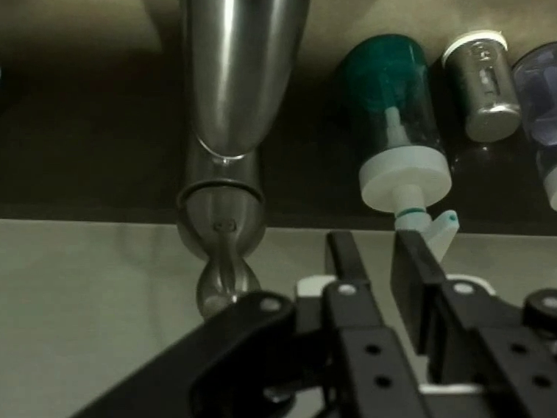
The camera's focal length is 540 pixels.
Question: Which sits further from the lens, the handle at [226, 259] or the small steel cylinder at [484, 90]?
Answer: the small steel cylinder

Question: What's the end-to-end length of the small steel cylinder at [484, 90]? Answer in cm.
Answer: 8.1 cm

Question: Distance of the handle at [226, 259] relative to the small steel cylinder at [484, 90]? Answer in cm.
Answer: 22.1 cm

